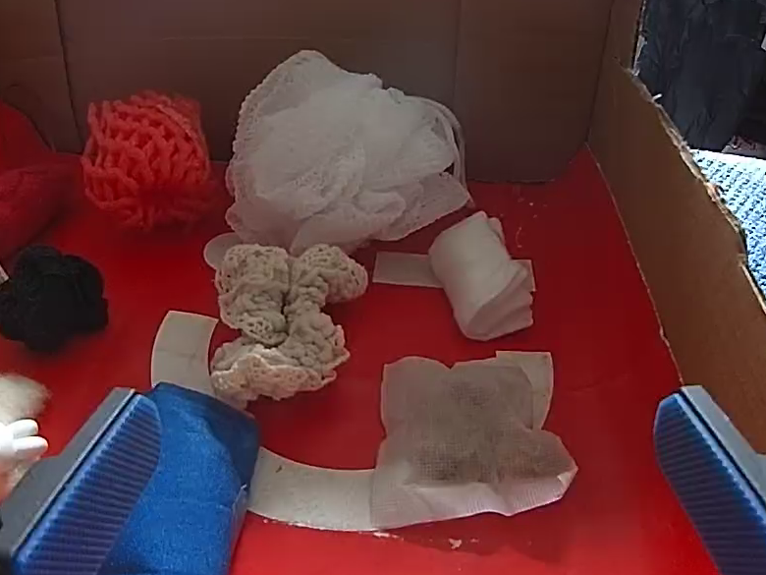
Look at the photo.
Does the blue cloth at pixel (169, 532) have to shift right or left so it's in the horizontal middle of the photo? Right
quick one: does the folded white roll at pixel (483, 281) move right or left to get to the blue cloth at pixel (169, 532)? Left
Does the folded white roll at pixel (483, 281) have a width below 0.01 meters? No
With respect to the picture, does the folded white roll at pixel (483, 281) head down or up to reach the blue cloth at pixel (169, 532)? Down
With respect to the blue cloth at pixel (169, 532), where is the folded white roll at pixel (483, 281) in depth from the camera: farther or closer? Farther
